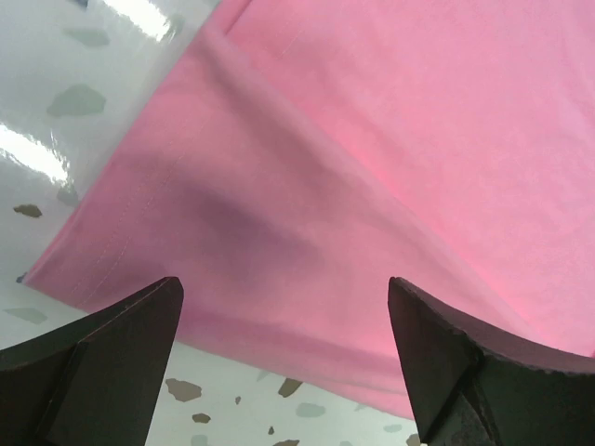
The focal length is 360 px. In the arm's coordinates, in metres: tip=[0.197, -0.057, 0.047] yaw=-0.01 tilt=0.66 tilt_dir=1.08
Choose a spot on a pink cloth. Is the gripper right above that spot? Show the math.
Pink cloth: pixel (327, 149)
Going straight down, the gripper lands at: (261, 255)
Error right in the image ≈ 0.033 m
Error up in the image ≈ 0.052 m
Image right, in the arm's axes = (cos(yaw), sin(yaw)) = (cos(-0.01), sin(-0.01)) = (1.000, -0.010)
Image up, in the arm's axes = (-sin(yaw), cos(yaw)) = (0.010, 1.000)
Move = error right * image right + error up * image up = 0.033 * (1.000, -0.010) + 0.052 * (0.010, 1.000) = (0.034, 0.052) m
Target = tip + move = (0.197, -0.057) + (0.034, 0.052) = (0.231, -0.005) m
Distance to move = sqrt(0.034^2 + 0.052^2) = 0.062 m
Lined up (within 0.02 m)? 0.062 >= 0.02, so no
